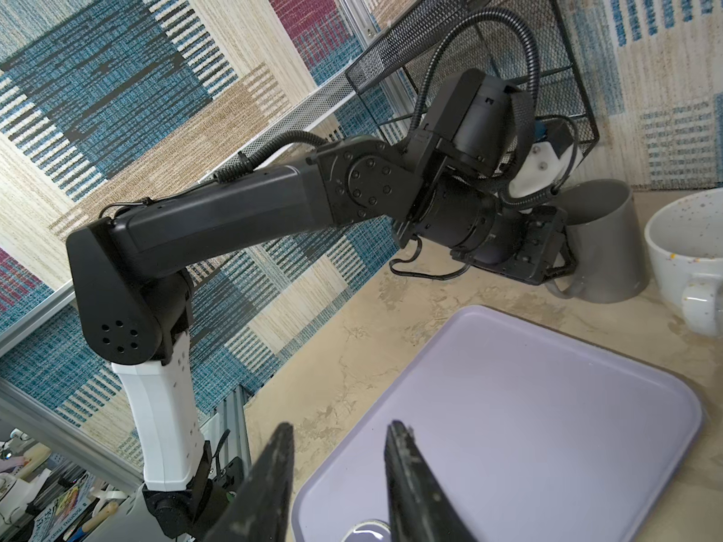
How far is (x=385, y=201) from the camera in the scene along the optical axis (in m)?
0.235

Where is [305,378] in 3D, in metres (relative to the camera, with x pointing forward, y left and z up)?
(0.612, 0.116, -0.203)

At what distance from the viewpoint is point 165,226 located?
0.752ft

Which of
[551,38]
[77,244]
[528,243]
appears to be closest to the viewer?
[77,244]

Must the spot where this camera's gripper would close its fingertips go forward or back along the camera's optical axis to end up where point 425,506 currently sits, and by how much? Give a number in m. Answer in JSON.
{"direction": "back", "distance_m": 0.031}

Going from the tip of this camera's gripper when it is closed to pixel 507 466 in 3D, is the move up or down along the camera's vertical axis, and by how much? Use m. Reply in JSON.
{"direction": "down", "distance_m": 0.132}

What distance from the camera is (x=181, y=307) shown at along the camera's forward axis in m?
0.297

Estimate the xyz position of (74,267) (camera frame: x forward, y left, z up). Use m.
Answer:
(0.216, 0.218, 0.003)

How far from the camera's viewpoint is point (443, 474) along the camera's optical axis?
341mm

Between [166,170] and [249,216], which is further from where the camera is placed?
[166,170]

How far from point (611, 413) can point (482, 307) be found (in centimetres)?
18.9

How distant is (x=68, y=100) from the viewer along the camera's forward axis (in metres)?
0.506

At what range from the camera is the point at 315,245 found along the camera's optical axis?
0.760 m

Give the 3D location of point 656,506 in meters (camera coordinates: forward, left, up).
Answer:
(0.248, -0.220, -0.165)

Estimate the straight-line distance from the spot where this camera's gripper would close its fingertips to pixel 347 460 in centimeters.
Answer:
37.9

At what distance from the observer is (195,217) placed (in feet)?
0.754

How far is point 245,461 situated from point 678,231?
660 mm

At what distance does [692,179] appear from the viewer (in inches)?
17.63

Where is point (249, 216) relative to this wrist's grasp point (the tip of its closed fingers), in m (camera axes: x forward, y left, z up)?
(0.139, 0.081, 0.089)

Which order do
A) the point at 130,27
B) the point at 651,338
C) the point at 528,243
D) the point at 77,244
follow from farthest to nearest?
the point at 130,27 → the point at 651,338 → the point at 528,243 → the point at 77,244

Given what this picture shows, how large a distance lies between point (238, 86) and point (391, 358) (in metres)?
0.598

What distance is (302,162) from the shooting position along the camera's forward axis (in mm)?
226

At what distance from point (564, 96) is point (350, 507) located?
0.609 meters

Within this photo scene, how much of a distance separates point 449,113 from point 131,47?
639mm

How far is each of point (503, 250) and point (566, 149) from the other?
11.1cm

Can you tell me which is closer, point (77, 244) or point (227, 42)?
point (77, 244)

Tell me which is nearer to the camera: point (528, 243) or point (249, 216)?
point (249, 216)
